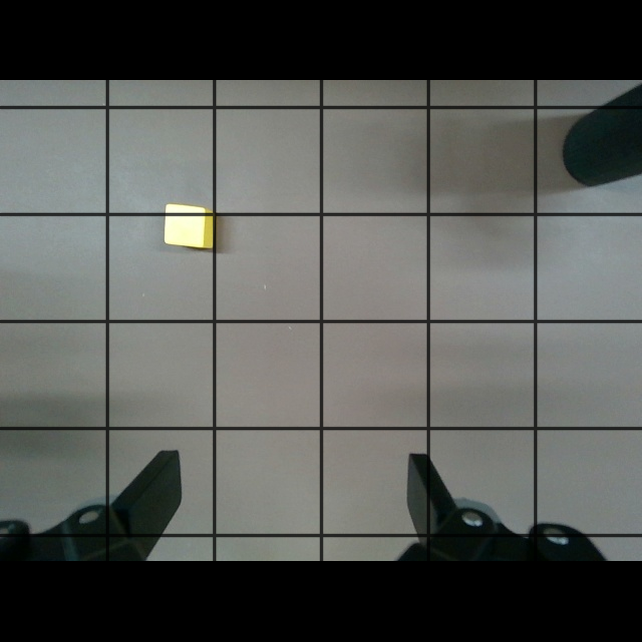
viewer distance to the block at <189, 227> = 0.48 meters
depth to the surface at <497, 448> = 0.59 meters
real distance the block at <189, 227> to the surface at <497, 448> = 0.54 meters
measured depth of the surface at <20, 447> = 0.59 meters
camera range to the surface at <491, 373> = 0.57 meters
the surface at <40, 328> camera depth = 0.56 meters
